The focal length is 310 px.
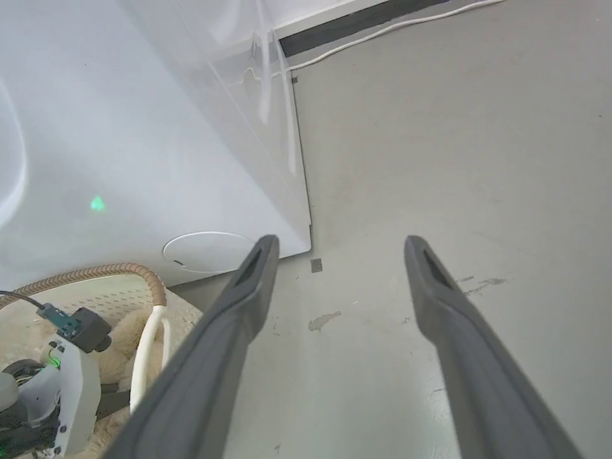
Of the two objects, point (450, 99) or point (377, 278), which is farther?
point (450, 99)

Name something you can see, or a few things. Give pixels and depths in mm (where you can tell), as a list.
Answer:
- basket (118, 273): 369 mm
- white cable (405, 25)
- washing machine (87, 127): 226 mm

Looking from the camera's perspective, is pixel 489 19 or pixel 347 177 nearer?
pixel 347 177

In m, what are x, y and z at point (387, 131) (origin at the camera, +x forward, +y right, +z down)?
(0.530, 0.140, -0.171)

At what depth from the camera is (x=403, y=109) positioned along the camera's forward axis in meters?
0.539

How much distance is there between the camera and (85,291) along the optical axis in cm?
39.9

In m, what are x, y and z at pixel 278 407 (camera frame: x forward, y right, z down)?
(0.382, -0.033, 0.216)

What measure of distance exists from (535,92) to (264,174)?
466 millimetres

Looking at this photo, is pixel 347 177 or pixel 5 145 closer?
pixel 5 145

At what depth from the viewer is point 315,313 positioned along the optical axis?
0.423m

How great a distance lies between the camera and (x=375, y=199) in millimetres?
475

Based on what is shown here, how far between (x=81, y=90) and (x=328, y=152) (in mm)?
399

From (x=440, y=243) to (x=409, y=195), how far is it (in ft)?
0.292

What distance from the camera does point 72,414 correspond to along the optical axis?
0.871 feet

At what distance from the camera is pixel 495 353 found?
66mm

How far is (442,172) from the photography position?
45.7cm

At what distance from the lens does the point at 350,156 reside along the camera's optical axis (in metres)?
0.531

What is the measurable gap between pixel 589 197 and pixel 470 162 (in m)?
0.157
